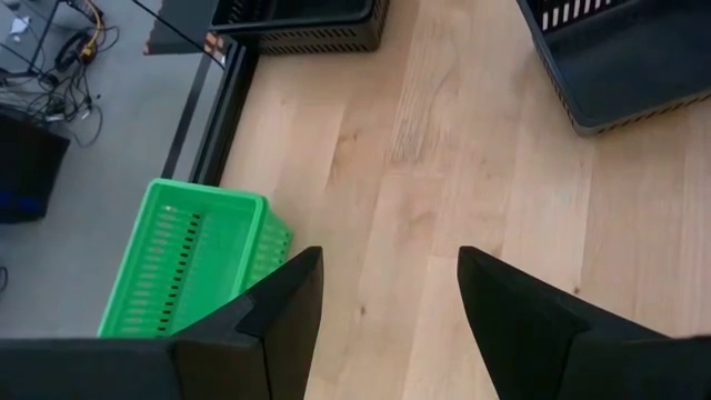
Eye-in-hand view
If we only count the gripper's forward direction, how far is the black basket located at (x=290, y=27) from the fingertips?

8.8 inches

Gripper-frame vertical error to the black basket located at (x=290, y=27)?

Up by 3.6 inches

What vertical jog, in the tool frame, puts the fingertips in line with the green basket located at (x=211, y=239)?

Down by 3.3 inches

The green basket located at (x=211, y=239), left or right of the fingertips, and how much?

Left by 5.6 inches

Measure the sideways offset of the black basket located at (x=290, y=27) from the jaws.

Left by 2.6 inches

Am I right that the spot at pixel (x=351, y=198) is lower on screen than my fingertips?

No

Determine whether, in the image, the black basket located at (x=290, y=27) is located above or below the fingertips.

Above

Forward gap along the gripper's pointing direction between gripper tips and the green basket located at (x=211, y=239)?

7.6 inches

